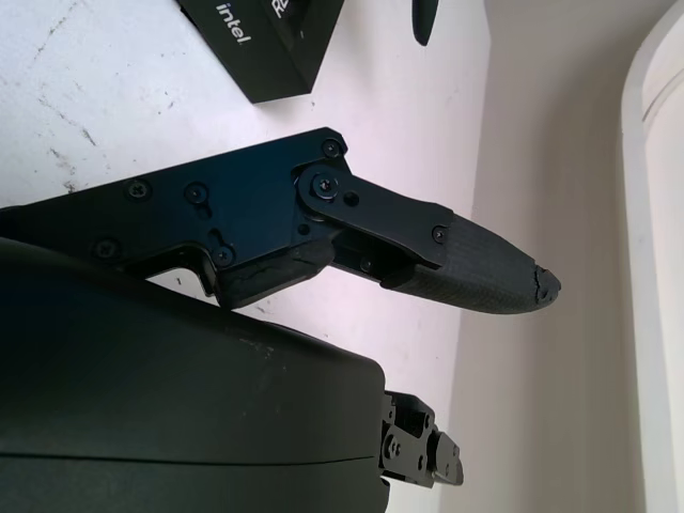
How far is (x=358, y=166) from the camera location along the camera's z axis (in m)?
0.307

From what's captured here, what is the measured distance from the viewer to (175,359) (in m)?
0.058

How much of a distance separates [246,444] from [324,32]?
0.204 metres

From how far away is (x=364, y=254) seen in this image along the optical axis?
0.101 m

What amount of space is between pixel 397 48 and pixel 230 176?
0.335 m

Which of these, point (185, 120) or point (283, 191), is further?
point (185, 120)

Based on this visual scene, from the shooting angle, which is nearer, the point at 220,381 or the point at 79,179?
the point at 220,381

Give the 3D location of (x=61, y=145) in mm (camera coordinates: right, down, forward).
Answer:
(-99, -38, 142)

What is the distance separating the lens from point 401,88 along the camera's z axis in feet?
1.217

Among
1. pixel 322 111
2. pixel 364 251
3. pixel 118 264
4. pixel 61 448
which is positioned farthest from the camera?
pixel 322 111

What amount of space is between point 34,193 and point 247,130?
102 millimetres

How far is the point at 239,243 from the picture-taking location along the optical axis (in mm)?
78

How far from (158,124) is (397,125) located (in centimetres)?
23.5

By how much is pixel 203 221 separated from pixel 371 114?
0.272m

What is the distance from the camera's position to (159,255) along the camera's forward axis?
7.3cm

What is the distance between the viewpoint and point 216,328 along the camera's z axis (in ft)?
0.210

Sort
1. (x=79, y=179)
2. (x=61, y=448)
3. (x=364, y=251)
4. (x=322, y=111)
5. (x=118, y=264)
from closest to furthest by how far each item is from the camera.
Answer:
(x=61, y=448) → (x=118, y=264) → (x=364, y=251) → (x=79, y=179) → (x=322, y=111)

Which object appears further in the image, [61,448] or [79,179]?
[79,179]

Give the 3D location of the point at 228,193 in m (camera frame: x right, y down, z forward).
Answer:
(-0.023, -0.012, 0.079)

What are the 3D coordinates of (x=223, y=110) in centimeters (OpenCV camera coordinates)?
(-6.1, -7.0, 20.0)

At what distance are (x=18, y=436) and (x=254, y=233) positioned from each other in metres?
0.046

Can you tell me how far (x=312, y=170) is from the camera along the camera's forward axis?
0.278 feet

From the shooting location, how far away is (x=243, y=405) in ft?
0.216
